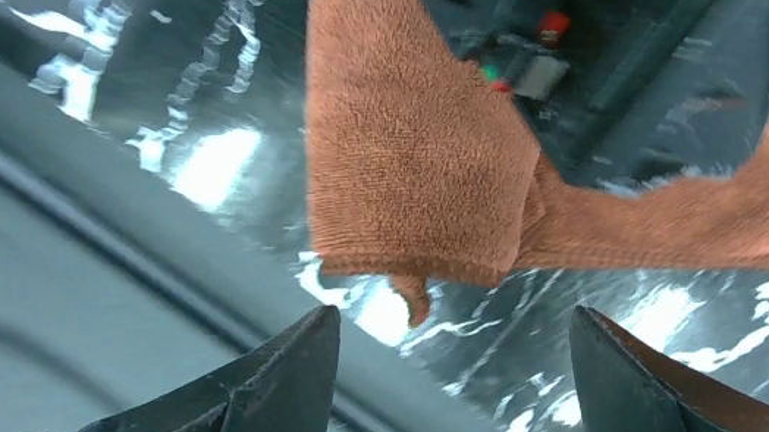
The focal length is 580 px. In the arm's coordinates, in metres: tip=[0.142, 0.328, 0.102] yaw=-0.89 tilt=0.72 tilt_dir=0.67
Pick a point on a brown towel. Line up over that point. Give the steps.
Brown towel: at (432, 182)
Going straight down, the gripper lands at: (453, 259)
Gap right in the image ~ -0.007 m
Gap up in the image ~ 0.035 m
Image right, in the arm's axes = (cos(yaw), sin(yaw)) = (cos(-0.89), sin(-0.89)) = (0.629, -0.777)
Image up, in the arm's axes = (-sin(yaw), cos(yaw)) = (0.777, 0.629)
Move = gap right * image right + gap up * image up = -0.007 * (0.629, -0.777) + 0.035 * (0.777, 0.629) = (0.023, 0.027) m
Goal = tip + move = (0.142, 0.328) + (0.023, 0.027) = (0.165, 0.355) m
Distance to move = sqrt(0.023**2 + 0.027**2) = 0.035 m
Lined up before the move (within 0.02 m)? 0.035 >= 0.02, so no
